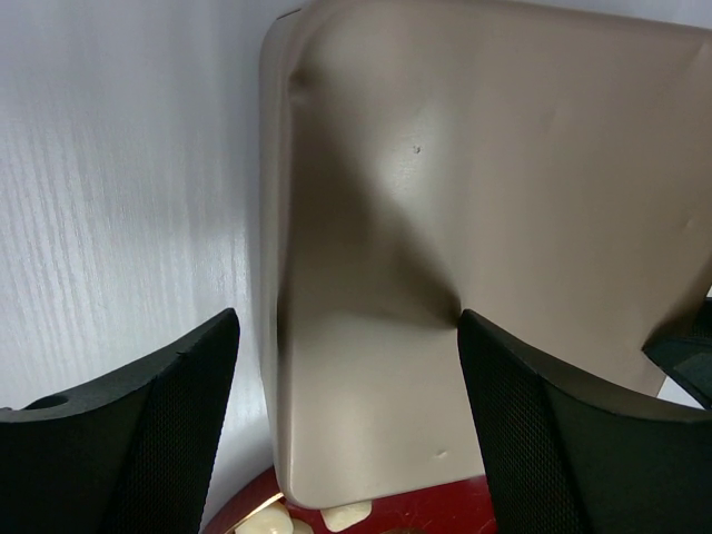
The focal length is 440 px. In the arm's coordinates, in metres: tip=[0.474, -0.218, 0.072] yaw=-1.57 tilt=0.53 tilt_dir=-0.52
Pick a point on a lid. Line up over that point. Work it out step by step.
Lid: at (445, 167)
Going straight down, the gripper lands at: (347, 323)
Error right in the picture ≈ 0.025 m
Error up in the picture ≈ 0.054 m
Picture right, in the arm's axes = (cos(yaw), sin(yaw)) = (cos(-1.57), sin(-1.57)) = (0.001, -1.000)
Picture up, in the arm's axes = (-sin(yaw), cos(yaw)) = (1.000, 0.001)
Move = error right × picture right + error up × picture up = 0.025 × (0.001, -1.000) + 0.054 × (1.000, 0.001) = (0.054, -0.025) m
New position = tip + move = (0.474, -0.218) + (0.054, -0.025) = (0.528, -0.243) m
Length of the move = √(0.054² + (-0.025)²) = 0.060 m
Lined up before the move (within 0.02 m)? 0.060 ≥ 0.02, so no
